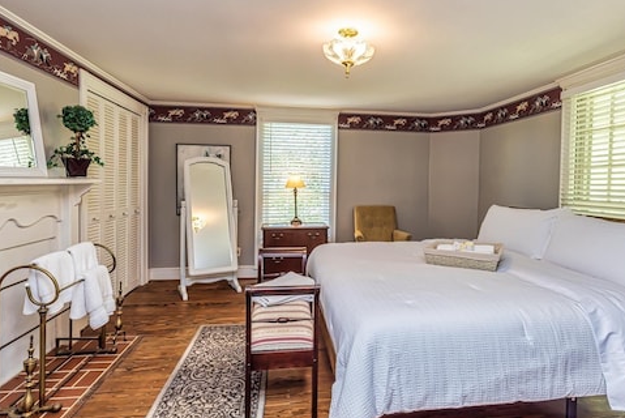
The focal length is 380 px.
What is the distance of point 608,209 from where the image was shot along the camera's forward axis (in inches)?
116

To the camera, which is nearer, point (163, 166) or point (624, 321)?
point (624, 321)

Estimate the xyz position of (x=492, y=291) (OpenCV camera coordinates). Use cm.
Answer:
(98, 45, 201)

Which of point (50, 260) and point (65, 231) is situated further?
point (65, 231)

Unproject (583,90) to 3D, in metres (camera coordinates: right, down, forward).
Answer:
(2.38, -1.04, 3.10)

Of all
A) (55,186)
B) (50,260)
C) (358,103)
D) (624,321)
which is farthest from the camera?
(358,103)

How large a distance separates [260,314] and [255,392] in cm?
55

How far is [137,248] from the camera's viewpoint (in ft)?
16.5

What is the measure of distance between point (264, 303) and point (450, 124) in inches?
160

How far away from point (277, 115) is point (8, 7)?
309 cm

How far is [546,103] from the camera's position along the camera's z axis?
3.69 meters

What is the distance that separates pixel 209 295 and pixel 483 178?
12.4 feet

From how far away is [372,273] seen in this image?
2475 mm

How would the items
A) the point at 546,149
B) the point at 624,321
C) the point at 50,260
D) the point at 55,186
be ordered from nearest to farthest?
1. the point at 624,321
2. the point at 50,260
3. the point at 55,186
4. the point at 546,149

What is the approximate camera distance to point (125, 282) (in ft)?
15.4

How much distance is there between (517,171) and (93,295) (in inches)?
165

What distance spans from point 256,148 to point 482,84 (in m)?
2.96

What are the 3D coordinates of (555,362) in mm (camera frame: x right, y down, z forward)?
(1139, 718, 1722)

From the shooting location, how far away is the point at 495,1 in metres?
1.93

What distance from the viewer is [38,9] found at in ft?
7.98

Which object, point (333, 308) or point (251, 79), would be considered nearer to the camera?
point (333, 308)

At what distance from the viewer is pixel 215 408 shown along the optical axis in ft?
7.86

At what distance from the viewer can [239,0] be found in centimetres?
209
